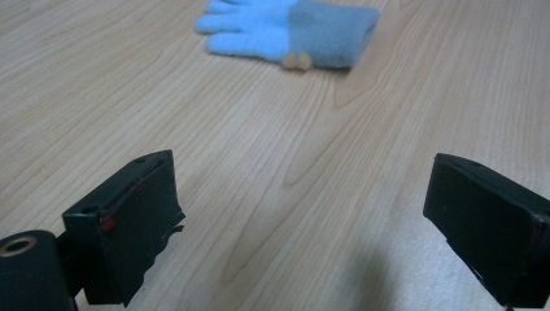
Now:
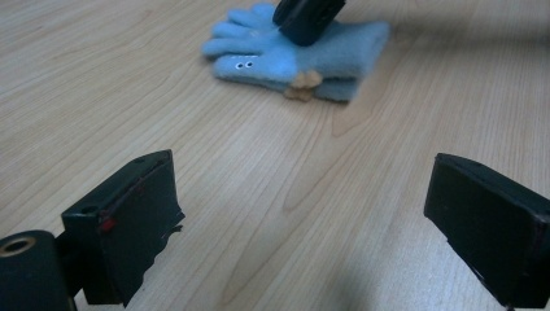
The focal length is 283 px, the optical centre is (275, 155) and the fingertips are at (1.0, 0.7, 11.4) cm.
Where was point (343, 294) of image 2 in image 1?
[349, 270]
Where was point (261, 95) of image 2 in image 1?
[258, 68]
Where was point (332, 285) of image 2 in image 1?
[337, 261]
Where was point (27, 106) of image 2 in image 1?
[18, 91]
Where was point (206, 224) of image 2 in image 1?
[205, 203]
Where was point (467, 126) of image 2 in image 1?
[479, 91]
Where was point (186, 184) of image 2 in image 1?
[182, 163]
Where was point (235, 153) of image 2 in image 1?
[233, 129]
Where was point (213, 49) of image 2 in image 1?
[206, 27]
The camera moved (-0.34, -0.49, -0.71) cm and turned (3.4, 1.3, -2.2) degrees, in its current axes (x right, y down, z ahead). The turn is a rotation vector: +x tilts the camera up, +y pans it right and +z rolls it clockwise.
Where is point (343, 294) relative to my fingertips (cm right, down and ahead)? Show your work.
Same point in image 1: (349, 270)
Lens distortion: small
With the camera's turn undone = (349, 270) rotated by (-3.4, -1.3, 2.2) degrees = (339, 292)
Parallax in x = 339 - 343 = -4 px, too small to triangulate
Depth: about 11.8 cm
Right of the camera = (x - centre x) * depth / focal length = (343 - 275) * 11.8 / 283 = 2.8 cm
Down from the camera = (y - centre y) * depth / focal length = (294 - 155) * 11.8 / 283 = 5.8 cm
Offset = (right, down, depth) - fingertips = (2.8, 5.8, 11.8) - (1.0, 0.7, 11.4) = (1.8, 5.1, 0.4) cm
If I closed now, would that point be between the fingertips? no
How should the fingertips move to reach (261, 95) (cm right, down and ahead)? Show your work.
Same point in image 1: (258, 68)
Lens distortion: small
With the camera's turn undone = (258, 68) rotated by (-3.4, -1.3, 2.2) degrees = (255, 85)
Parallax in y = 85 - 95 = -10 px
Pixels from centre = 85 - 155 = -70 px
Depth = (focal length * move down - pixels from centre * move ahead) / parallax = (283 * (-0.49) - (-70) * (-0.71)) / (-10) = (-138.67 - 49.7) / (-10) = -188.37 / (-10) = 18.8 cm
Right of the camera = (x - centre x) * depth / focal length = (261 - 275) * 18.8 / 283 = -0.9 cm
Down from the camera = (y - centre y) * depth / focal length = (95 - 155) * 18.8 / 283 = -4.0 cm
Offset = (right, down, depth) - fingertips = (-0.9, -4.0, 18.8) - (1.0, 0.7, 11.4) = (-1.9, -4.7, 7.4) cm
If I closed now, would that point be between the fingertips? no
